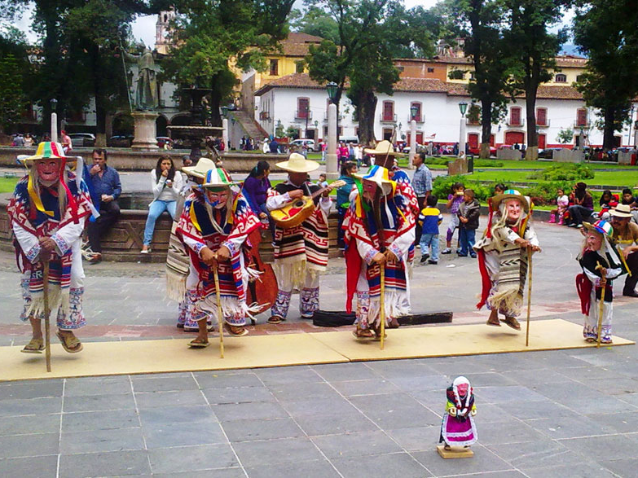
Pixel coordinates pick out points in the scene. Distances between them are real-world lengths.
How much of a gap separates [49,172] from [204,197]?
1.40 m

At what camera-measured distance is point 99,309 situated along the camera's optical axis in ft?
30.8

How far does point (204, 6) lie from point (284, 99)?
27.1 meters

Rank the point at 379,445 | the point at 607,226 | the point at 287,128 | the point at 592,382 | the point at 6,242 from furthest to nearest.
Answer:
the point at 287,128 > the point at 6,242 > the point at 607,226 > the point at 592,382 > the point at 379,445

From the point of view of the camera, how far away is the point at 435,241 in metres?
14.0

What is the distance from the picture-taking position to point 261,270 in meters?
8.63

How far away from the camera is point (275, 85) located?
71.8m

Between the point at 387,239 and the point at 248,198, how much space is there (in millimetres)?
2739

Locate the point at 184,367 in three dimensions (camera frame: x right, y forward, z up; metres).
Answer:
(-1.17, 6.94, -1.12)

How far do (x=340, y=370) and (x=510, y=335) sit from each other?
2.34 meters

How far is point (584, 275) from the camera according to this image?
8.17m

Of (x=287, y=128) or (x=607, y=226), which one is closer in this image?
(x=607, y=226)

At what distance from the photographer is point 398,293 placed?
7.86 m

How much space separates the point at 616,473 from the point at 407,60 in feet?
252

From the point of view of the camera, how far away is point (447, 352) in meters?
7.73

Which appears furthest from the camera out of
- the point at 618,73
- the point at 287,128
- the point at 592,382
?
the point at 287,128

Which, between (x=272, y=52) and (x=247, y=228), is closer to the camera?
(x=247, y=228)

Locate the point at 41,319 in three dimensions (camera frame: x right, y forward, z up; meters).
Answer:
(-2.70, 7.78, -0.79)

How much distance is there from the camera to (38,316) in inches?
270

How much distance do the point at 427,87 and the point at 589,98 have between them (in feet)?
69.2

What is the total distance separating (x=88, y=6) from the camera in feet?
148

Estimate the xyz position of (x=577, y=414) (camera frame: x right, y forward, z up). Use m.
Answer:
(1.91, 5.97, -1.30)

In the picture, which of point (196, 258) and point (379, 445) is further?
point (196, 258)
